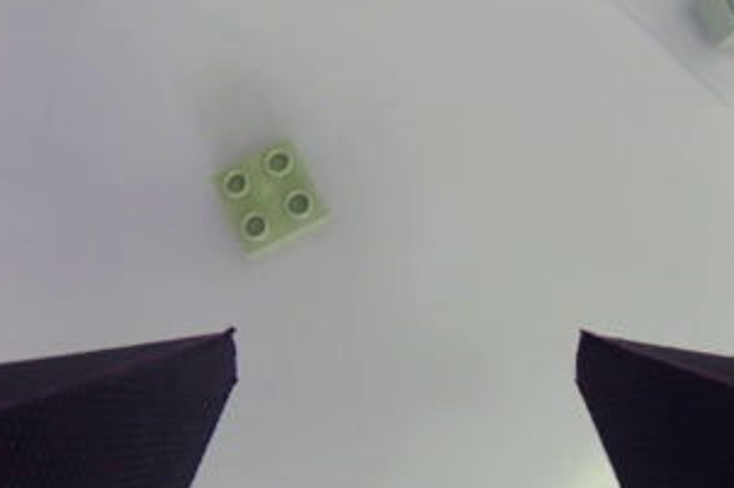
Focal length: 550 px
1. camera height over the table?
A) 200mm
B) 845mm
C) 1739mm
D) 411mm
A
